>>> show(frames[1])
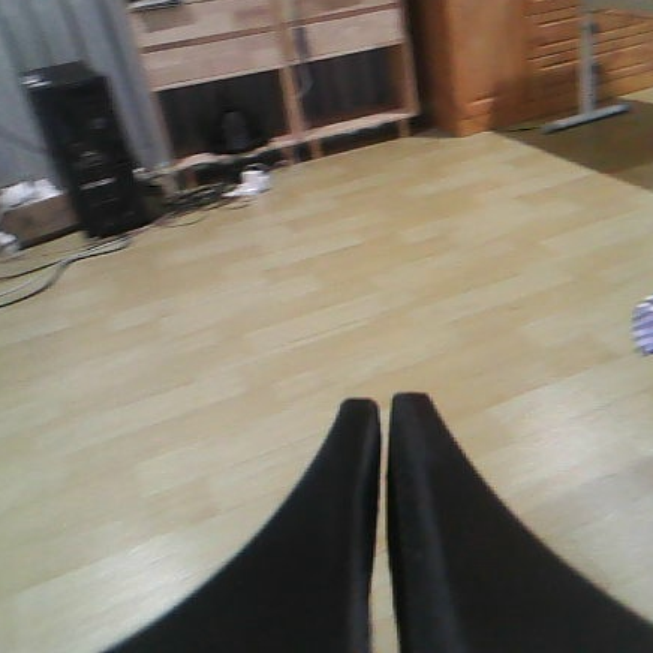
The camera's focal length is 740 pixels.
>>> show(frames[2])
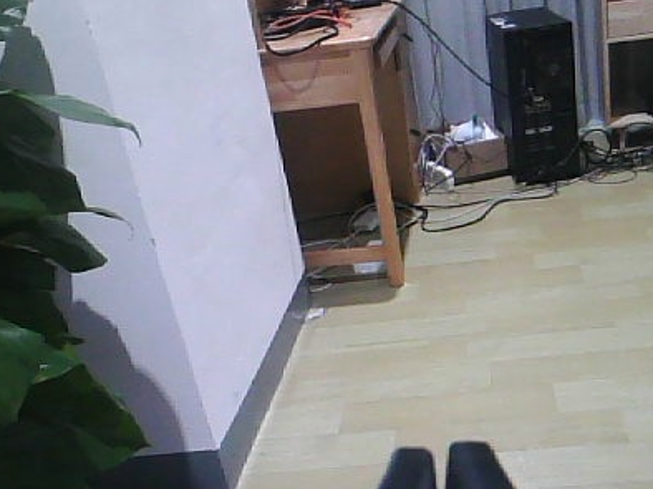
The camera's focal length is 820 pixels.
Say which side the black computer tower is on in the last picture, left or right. right
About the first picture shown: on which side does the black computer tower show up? left
